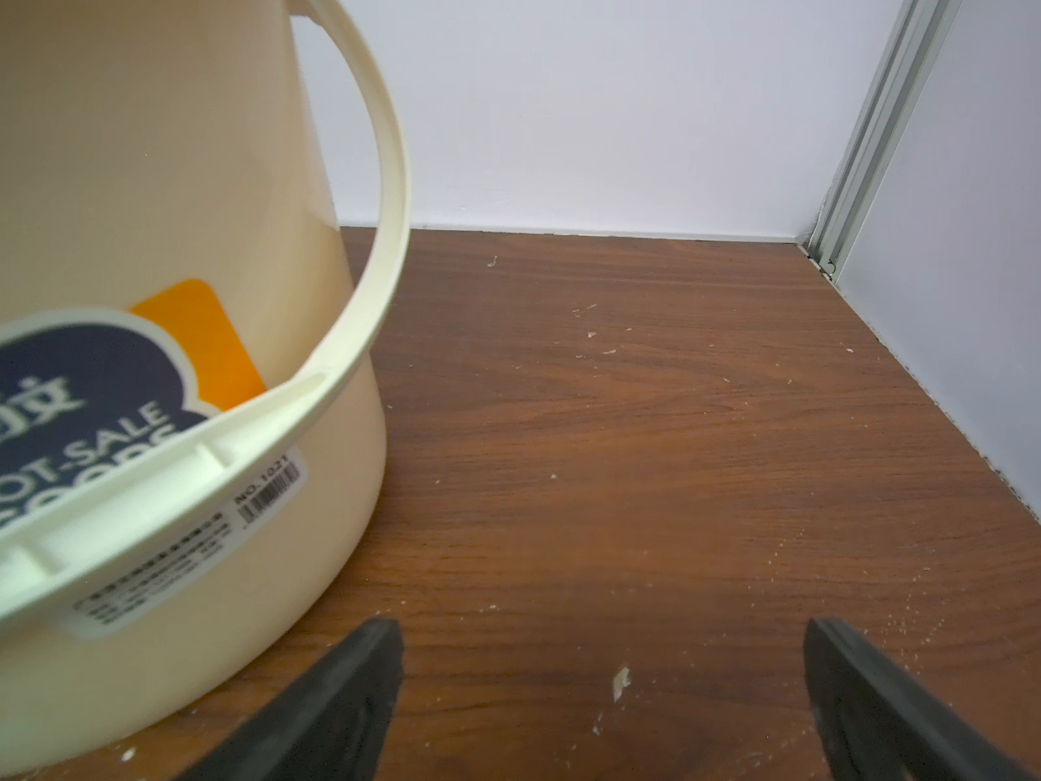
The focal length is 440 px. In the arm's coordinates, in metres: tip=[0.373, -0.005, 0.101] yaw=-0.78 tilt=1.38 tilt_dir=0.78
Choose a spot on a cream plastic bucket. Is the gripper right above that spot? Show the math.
Cream plastic bucket: at (142, 269)
Spot straight below the gripper: (570, 766)
Gap right in the picture: about -0.092 m
Gap up in the picture: about 0.037 m
Picture right, in the arm's axes = (cos(yaw), sin(yaw)) = (cos(-0.78), sin(-0.78)) = (0.711, -0.703)
Picture up, in the arm's axes = (-sin(yaw), cos(yaw)) = (0.703, 0.711)
Move = gap right * picture right + gap up * picture up = -0.092 * (0.711, -0.703) + 0.037 * (0.703, 0.711) = (-0.039, 0.091) m
Goal = tip + move = (0.373, -0.005) + (-0.039, 0.091) = (0.334, 0.086) m
Length of the move = sqrt((-0.039)^2 + 0.091^2) = 0.099 m
Lined up (within 0.02 m)? 0.099 >= 0.02, so no
